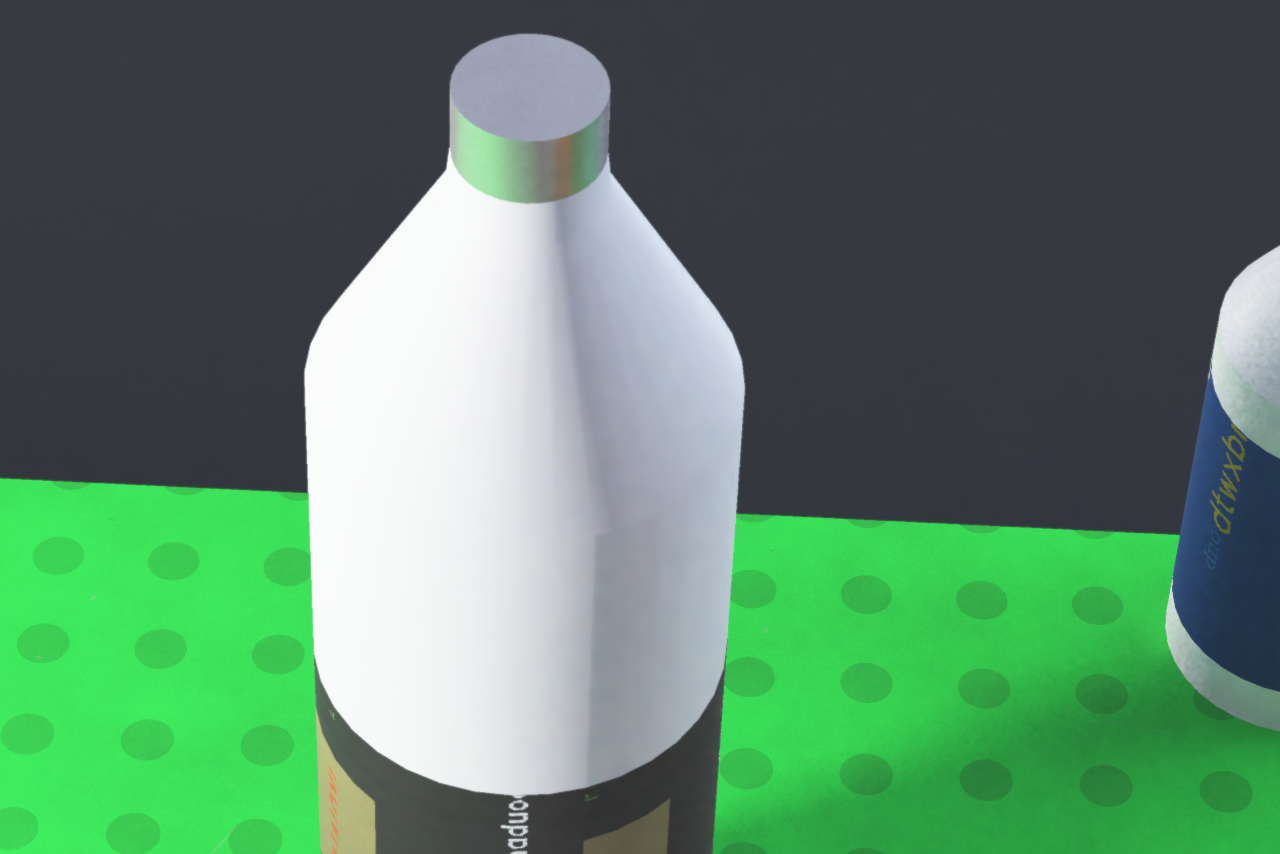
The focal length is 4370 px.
### What's the distance from my viewpoint to the spot at pixel (531, 580), in m?
0.85 metres

### For this image, is the camera closer to the spot at pixel (649, 153) or not, when compared with the bottle near (522, 500)?
no

### how far away is the spot at pixel (288, 138) from the camera in this shot
[m]
2.30 metres

### Can you estimate how far the bottle near (522, 500) is from the spot at pixel (1107, 778), in m?
0.31 metres

